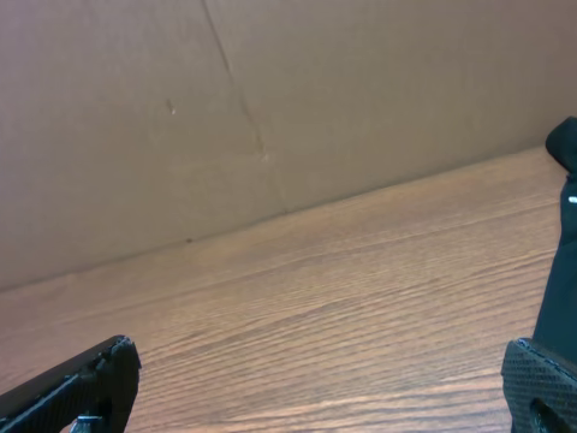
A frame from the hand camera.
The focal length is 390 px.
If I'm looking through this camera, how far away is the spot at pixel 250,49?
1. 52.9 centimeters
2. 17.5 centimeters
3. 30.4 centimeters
1.
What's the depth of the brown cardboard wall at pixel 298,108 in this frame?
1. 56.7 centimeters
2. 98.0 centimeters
1.
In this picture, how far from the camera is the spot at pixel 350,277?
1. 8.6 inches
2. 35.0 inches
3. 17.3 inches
3.
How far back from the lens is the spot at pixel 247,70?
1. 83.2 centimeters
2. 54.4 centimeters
2.
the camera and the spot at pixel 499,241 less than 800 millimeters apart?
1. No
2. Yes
2.
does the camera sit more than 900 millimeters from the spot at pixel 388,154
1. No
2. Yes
1.
